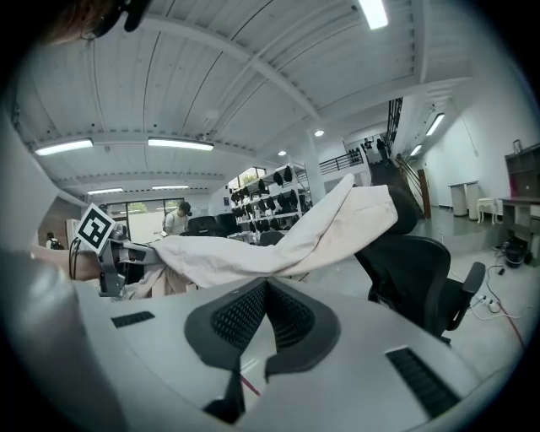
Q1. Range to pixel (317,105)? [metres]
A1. approx. 1.90 metres

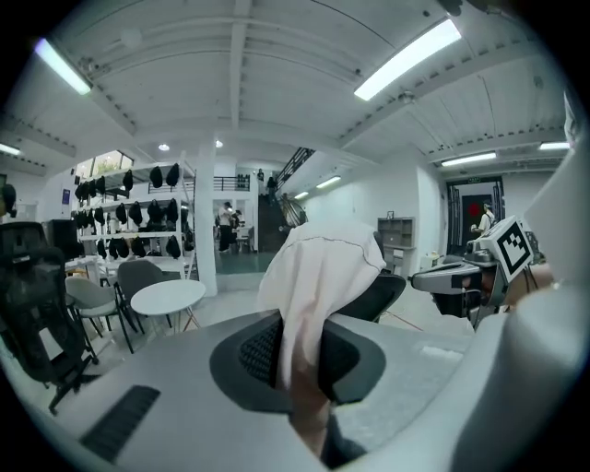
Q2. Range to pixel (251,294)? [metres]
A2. approx. 2.12 metres

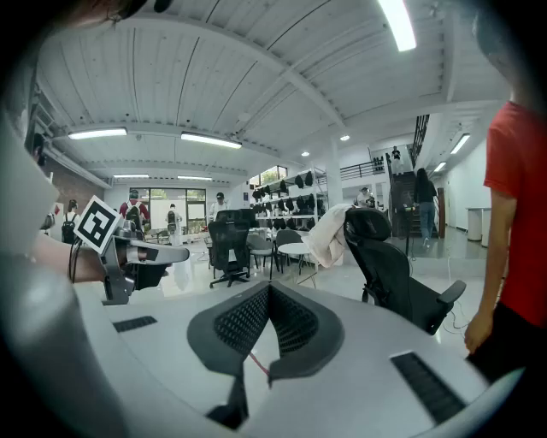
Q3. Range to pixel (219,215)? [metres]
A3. approx. 1.52 metres

